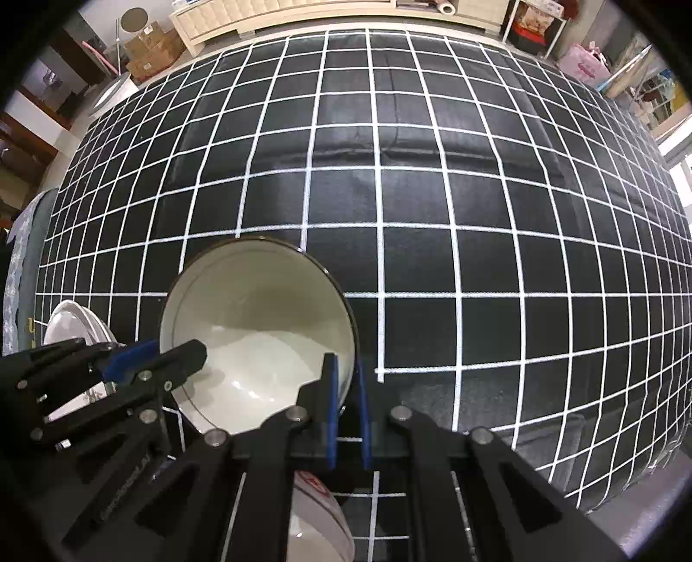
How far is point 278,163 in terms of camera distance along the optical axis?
0.20 meters

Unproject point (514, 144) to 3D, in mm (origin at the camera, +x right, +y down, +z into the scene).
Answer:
(164, -147, 192)

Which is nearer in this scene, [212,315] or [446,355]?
[212,315]

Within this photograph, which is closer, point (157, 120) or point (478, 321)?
point (478, 321)

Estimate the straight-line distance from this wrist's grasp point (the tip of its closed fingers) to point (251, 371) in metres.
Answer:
0.06

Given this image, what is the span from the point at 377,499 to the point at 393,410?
0.471 feet

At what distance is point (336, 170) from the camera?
0.20 meters

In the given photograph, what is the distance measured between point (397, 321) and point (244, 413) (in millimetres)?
116

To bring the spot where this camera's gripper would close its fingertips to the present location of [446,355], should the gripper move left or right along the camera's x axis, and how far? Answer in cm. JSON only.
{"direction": "right", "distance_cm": 6.8}

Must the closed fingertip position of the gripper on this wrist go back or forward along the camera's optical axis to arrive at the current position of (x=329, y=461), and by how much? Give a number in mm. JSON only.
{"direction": "back", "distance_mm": 65}

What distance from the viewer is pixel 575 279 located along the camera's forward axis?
17.0 centimetres

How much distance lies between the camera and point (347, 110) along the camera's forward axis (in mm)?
208

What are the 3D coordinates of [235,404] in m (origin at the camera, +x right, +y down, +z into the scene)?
(-0.067, 0.066, 0.139)

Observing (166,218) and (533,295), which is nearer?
(533,295)

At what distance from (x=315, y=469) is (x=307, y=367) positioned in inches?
3.32

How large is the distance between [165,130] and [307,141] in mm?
211

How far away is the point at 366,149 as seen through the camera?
0.654 feet

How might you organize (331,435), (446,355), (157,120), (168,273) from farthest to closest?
(157,120) → (168,273) → (446,355) → (331,435)

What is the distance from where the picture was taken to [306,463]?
64mm

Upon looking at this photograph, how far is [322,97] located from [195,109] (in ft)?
0.55

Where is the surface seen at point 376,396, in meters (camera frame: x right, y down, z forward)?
(0.010, 0.037, 0.090)

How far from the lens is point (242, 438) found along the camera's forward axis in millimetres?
67

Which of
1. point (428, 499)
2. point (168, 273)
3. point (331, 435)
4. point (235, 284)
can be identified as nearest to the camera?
point (428, 499)

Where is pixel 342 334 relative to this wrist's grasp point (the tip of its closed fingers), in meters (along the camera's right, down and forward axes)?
(-0.004, -0.016, 0.005)

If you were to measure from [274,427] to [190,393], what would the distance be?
9.4 centimetres

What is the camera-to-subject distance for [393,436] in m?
0.07

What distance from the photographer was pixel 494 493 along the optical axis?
44 mm
